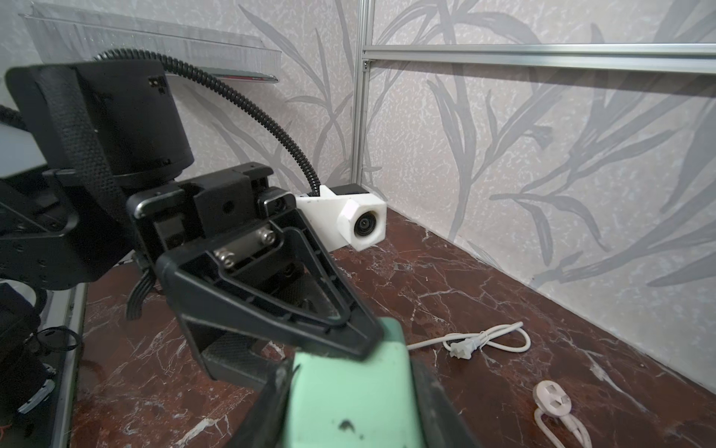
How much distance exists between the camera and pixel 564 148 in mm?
455

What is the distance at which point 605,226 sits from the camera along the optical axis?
1.441 feet

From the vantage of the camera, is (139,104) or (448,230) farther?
(448,230)

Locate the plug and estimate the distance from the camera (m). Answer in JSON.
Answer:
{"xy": [553, 399], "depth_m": 0.318}

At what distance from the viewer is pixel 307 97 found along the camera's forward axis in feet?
2.33

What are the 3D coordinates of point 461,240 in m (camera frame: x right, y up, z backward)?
(0.297, -0.037, -0.664)

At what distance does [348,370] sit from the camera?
0.269 ft

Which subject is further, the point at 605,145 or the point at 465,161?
the point at 465,161

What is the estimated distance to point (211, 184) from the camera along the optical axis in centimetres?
11.4

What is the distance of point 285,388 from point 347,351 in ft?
0.07

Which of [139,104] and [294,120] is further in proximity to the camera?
[294,120]

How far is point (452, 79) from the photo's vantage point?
1.888 feet

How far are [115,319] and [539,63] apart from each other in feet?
2.66

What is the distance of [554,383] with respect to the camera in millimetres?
328

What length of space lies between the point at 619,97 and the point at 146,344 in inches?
31.68

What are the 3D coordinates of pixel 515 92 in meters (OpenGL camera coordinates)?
(0.324, 0.243, -0.489)

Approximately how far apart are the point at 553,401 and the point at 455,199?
0.43 metres

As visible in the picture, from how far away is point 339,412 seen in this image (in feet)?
0.24
